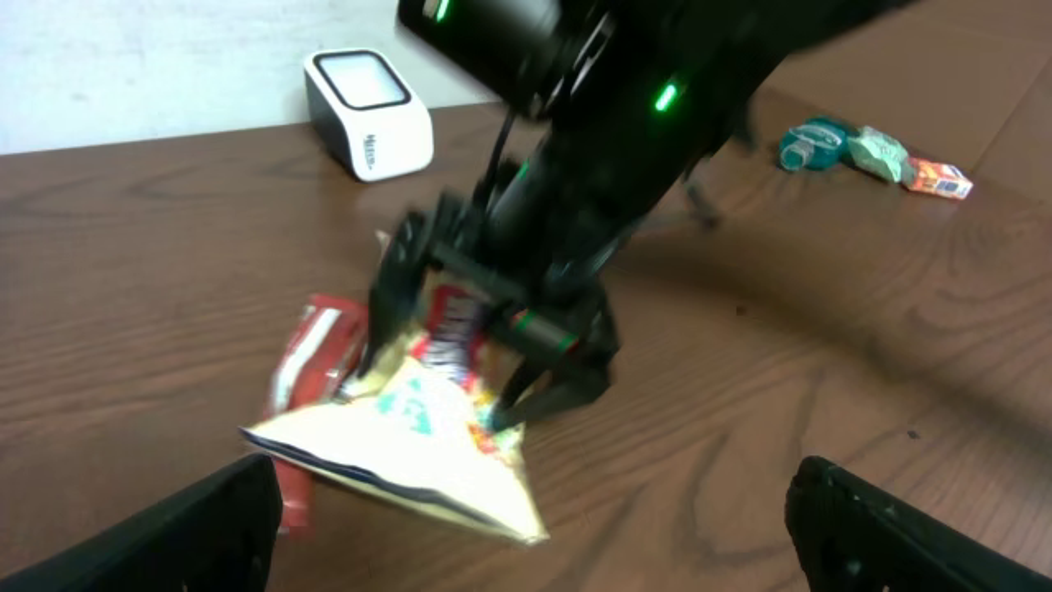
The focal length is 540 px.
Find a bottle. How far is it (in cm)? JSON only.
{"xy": [812, 147], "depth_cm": 69.2}
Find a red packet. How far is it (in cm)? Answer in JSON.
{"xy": [322, 351], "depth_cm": 32.7}
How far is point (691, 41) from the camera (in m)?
0.166
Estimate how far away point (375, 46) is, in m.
0.593
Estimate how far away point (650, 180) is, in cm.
20.3
